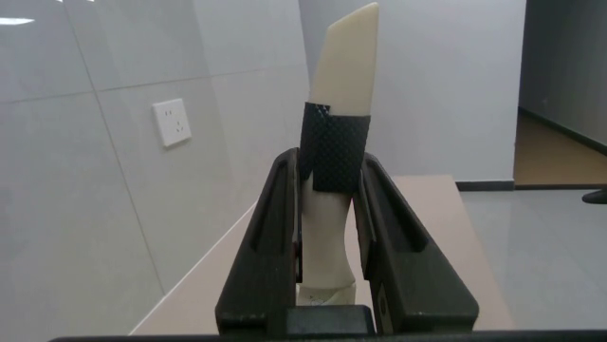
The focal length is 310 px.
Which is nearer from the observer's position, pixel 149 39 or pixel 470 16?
pixel 149 39

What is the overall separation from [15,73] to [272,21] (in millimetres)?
868

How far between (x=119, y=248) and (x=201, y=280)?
0.674ft

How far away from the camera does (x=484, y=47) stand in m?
1.782

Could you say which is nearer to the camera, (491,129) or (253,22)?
(253,22)

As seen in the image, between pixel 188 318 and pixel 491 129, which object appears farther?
pixel 491 129

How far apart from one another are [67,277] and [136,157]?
20.3cm

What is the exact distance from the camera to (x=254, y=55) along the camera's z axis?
0.942 metres

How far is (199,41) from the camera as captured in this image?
672mm

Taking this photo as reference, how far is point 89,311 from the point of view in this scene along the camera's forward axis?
0.427 meters

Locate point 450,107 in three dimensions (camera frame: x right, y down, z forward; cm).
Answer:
(92.7, -41.1, 190.9)

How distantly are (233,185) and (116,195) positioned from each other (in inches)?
14.70

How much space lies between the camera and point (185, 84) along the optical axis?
0.642 m

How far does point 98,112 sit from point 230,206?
0.424 metres

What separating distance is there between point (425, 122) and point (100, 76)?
1856 mm

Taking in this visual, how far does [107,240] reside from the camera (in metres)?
0.459

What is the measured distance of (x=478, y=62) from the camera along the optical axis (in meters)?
1.809

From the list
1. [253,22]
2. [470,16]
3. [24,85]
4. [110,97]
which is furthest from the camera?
[470,16]

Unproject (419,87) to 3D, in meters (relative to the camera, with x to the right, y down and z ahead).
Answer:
(0.719, -0.526, 1.878)

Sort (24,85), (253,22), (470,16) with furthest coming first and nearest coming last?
(470,16) > (253,22) > (24,85)

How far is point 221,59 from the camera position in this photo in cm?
75.9

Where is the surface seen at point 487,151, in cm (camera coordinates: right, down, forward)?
(121.1, -14.7, 199.3)

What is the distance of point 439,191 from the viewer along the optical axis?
2.878 ft
